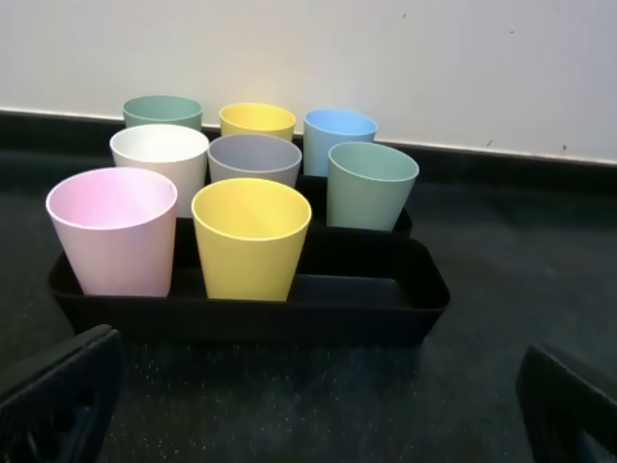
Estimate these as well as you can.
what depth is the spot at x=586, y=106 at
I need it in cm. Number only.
49.2

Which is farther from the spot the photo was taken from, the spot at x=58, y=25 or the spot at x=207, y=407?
spot at x=58, y=25

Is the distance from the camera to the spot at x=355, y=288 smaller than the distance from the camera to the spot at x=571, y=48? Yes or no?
yes

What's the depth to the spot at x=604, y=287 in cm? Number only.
38.9

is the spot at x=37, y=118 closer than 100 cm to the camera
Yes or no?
yes

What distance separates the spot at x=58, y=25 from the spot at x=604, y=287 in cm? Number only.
57.8

